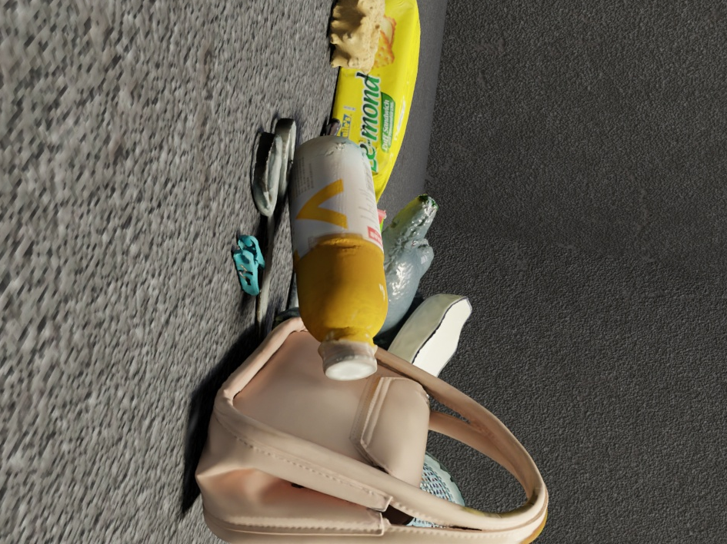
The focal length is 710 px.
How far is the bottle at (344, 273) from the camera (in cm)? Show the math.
Edge pixels: (325, 136), (348, 381)
Real size: about 18.3 cm
Apparent size = sqrt((348 - 325)^2 + (381 - 136)^2) = 246 px
Distance = focal length * real size / apparent size = 710 * 18.3 / 246 = 52.8 cm
